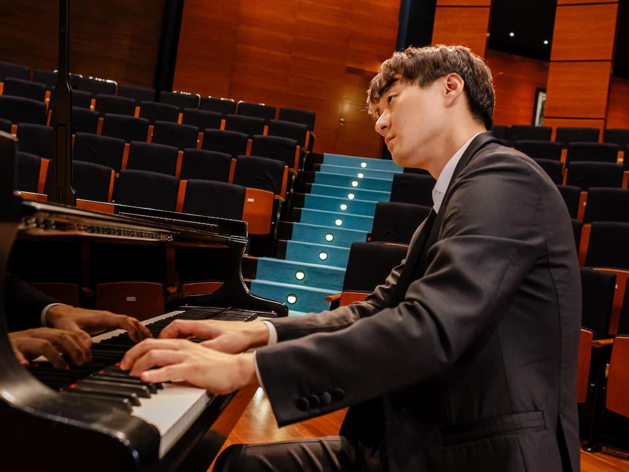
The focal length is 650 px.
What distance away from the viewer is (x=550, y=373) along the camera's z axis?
29.5 inches

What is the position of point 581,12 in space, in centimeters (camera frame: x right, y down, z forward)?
(266, -224, 674)

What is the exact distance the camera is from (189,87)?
727cm

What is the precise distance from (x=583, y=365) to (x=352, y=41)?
5735 mm

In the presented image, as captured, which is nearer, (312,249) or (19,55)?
(312,249)

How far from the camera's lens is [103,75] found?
708 cm

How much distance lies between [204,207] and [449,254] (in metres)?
2.91

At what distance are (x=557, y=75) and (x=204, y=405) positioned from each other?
6.94m

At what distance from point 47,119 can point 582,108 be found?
511cm

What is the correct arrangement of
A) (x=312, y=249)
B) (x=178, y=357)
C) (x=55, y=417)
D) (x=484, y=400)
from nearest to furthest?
1. (x=55, y=417)
2. (x=178, y=357)
3. (x=484, y=400)
4. (x=312, y=249)

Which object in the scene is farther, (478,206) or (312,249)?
(312,249)

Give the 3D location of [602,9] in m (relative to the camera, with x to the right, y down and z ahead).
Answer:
(2.81, -2.22, 6.61)

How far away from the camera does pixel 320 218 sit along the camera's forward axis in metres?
4.50

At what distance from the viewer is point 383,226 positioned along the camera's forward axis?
137 inches

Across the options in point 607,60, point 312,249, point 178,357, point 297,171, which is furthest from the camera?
point 607,60

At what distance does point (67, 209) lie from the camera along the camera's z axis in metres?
0.59

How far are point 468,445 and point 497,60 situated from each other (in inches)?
370

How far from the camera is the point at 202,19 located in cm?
728

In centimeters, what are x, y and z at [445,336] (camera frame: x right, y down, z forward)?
(12, 10, 64)

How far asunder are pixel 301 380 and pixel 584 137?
18.9ft

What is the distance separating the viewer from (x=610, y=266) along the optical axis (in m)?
3.31

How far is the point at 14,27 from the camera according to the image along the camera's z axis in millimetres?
6640

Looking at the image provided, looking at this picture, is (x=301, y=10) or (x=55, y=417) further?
(x=301, y=10)
